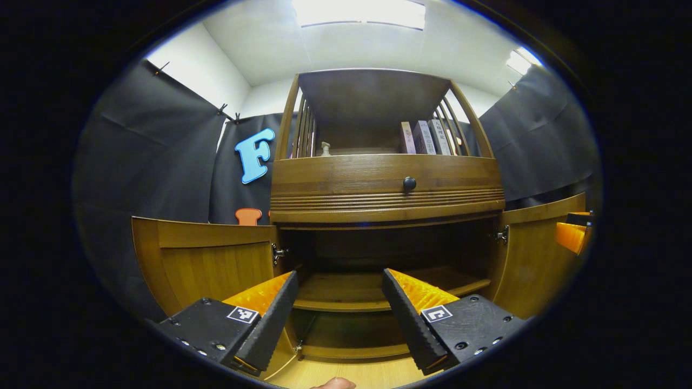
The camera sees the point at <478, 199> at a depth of 29.1 cm.
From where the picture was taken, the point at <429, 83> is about 46.2 cm away.
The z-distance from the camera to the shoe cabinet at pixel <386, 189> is 30.8 cm.
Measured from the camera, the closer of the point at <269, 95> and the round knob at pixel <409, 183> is the round knob at pixel <409, 183>.
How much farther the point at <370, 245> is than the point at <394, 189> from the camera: 32.0 cm.
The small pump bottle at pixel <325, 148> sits 67.2 cm from the camera.
